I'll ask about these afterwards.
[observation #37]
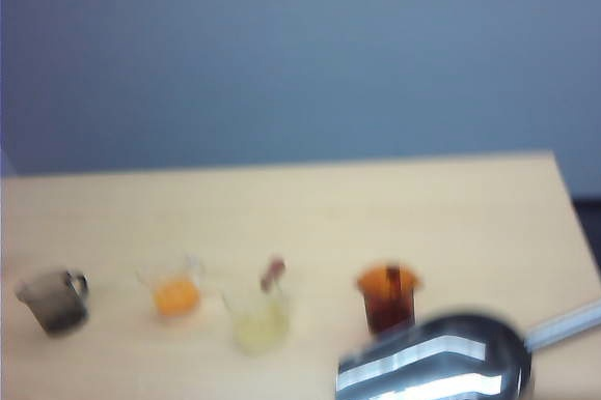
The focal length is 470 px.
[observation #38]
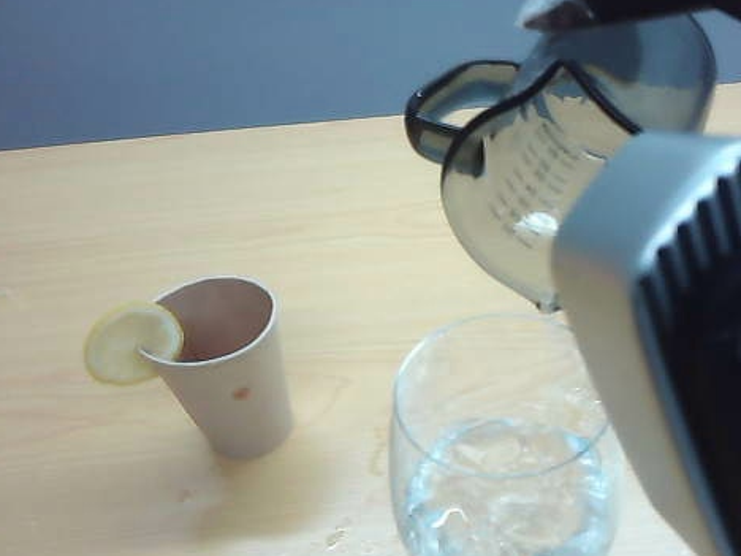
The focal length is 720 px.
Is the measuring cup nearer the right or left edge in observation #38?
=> right
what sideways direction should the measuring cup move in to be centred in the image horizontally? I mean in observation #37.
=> right
